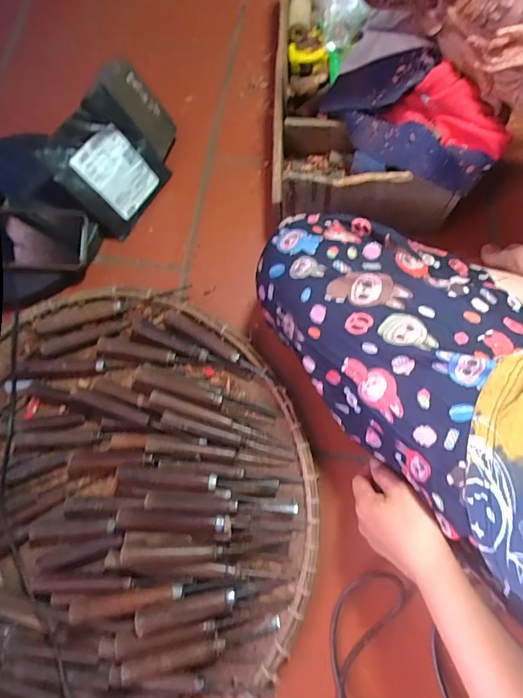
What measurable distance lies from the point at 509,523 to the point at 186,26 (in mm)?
887

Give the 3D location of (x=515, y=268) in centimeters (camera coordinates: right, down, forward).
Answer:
(30.0, -9.4, 49.8)

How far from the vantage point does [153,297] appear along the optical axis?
0.56 metres

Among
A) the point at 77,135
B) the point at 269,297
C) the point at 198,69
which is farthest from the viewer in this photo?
the point at 198,69

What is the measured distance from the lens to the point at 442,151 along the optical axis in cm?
44.1

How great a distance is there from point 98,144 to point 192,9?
0.38m

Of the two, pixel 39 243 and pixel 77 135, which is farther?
pixel 39 243

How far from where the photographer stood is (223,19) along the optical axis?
0.73 m

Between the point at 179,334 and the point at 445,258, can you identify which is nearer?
the point at 445,258

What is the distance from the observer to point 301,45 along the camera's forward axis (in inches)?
22.53

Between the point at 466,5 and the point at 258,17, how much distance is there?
0.42m

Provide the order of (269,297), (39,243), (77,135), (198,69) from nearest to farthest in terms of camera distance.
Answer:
(269,297)
(77,135)
(39,243)
(198,69)

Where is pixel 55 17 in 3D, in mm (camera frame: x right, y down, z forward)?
(-355, -571, 728)

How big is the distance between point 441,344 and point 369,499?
6.11 inches

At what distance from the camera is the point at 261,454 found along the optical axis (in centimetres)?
51.0

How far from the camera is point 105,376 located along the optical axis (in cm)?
55.0

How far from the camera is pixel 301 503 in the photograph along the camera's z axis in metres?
0.49

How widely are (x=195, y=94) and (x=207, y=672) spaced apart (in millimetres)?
963

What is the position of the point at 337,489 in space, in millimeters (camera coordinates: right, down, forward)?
(89, 166, 498)

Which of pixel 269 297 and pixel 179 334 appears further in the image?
pixel 179 334

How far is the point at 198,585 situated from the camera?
464mm

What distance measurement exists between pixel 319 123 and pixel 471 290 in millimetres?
286

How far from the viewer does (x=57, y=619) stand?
0.47 meters
